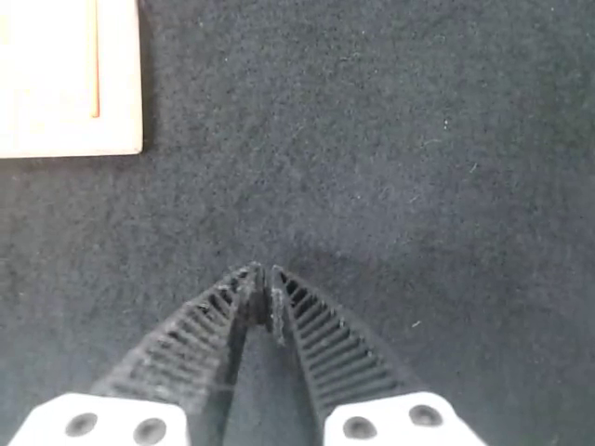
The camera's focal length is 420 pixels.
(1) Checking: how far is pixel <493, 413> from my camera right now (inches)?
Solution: Roughly 5.4 inches from the viewpoint.
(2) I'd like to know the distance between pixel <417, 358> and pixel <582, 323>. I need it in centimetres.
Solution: Somewhere around 5.7 centimetres.
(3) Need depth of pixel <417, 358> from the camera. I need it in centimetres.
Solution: About 13.6 centimetres.
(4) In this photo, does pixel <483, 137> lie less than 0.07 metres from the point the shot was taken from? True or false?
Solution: False.
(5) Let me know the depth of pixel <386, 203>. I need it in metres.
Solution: Around 0.139 metres.
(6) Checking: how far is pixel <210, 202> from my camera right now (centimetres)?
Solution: Looks like 13.6 centimetres.
